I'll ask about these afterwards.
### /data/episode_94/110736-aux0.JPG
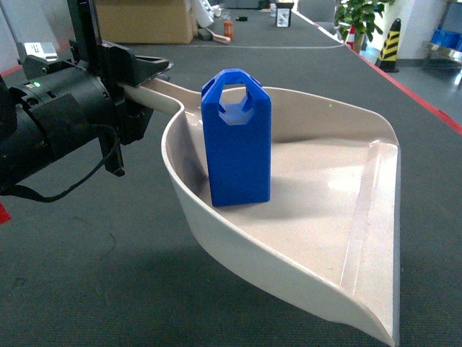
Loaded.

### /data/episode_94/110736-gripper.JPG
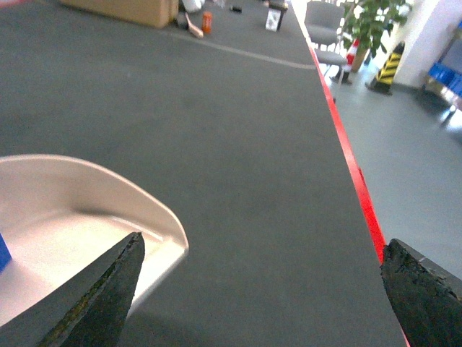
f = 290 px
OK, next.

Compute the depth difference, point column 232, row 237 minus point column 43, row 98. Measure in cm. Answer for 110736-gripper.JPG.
-20.7

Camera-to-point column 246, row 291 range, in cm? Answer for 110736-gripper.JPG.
41.2

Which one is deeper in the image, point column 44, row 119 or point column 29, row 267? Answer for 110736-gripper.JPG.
point column 44, row 119

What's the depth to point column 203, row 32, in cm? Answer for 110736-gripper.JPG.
133.6

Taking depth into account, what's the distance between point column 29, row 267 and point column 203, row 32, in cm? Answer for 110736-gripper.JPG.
133.2

